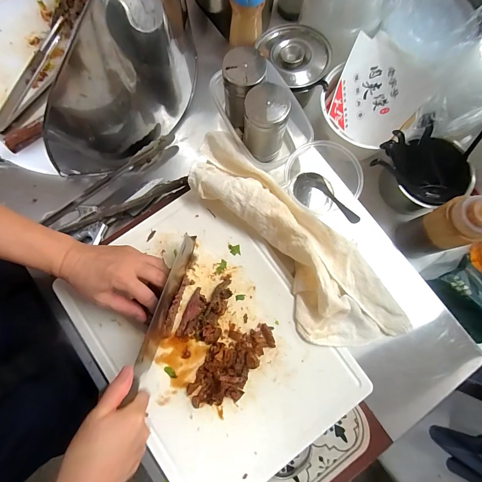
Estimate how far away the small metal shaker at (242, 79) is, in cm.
44.6
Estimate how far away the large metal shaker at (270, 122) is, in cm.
43.2
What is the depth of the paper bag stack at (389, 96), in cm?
49.1
